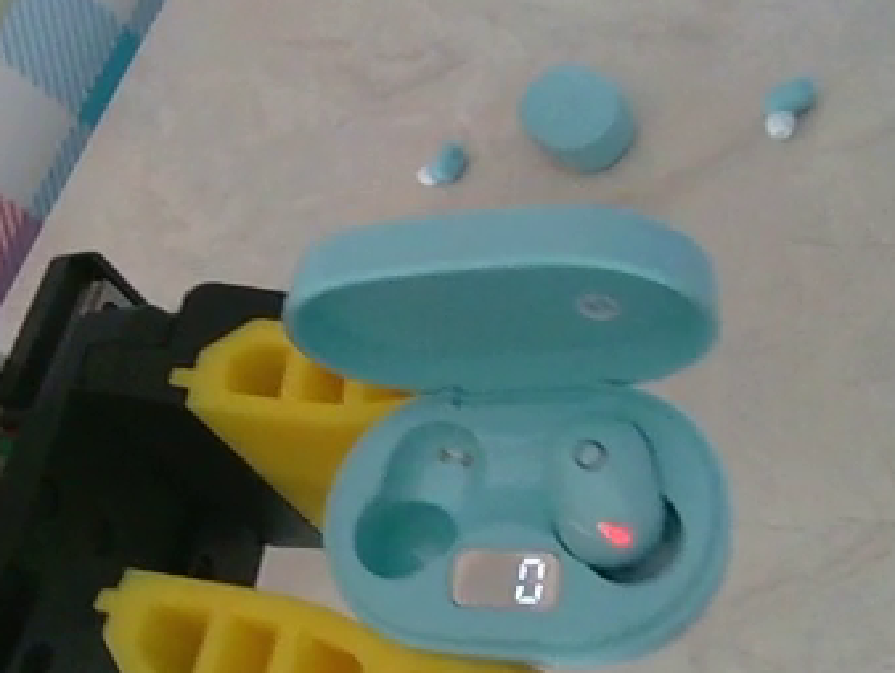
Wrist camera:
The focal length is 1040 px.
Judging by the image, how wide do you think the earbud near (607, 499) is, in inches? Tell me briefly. Edge to edge, the earbud near (607, 499) spans 0.6 in.
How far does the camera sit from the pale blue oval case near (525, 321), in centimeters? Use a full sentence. The depth of the pale blue oval case near (525, 321) is 13.8 cm.
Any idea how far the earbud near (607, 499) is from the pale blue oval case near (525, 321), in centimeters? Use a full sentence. The segment joining the earbud near (607, 499) and the pale blue oval case near (525, 321) has a length of 2.6 cm.
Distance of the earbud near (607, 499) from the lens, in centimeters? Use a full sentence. In camera coordinates, the earbud near (607, 499) has a depth of 13.6 cm.
